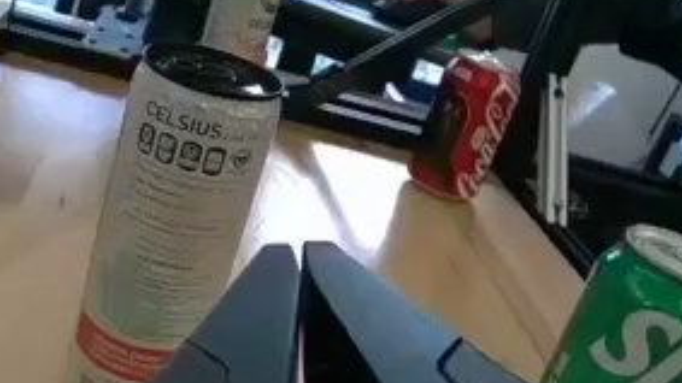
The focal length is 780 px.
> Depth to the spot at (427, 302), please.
52.1 centimetres or so.
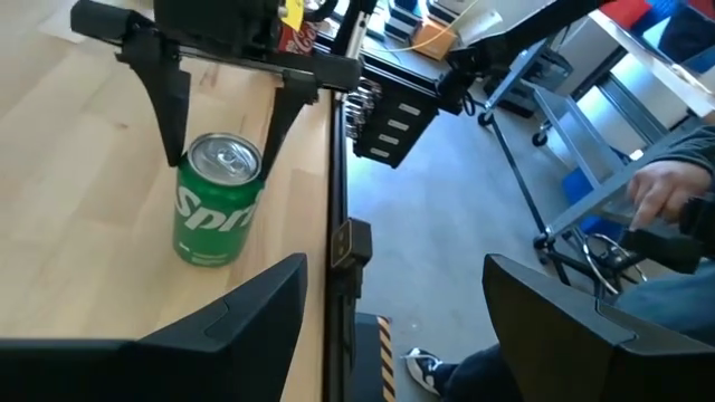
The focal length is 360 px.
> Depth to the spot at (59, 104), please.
37.9 centimetres or so.
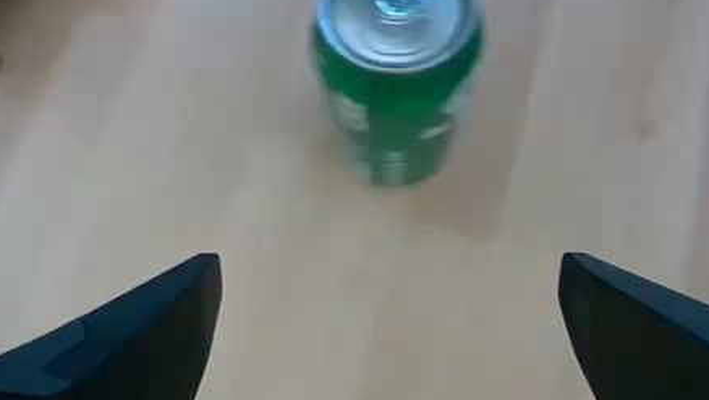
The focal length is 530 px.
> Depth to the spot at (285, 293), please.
27.6 centimetres or so.
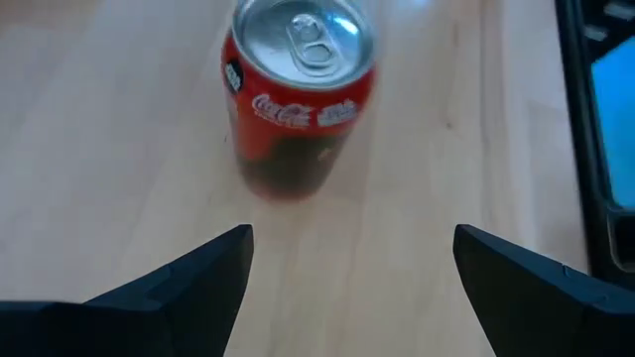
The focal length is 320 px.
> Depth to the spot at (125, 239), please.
19.8 centimetres or so.
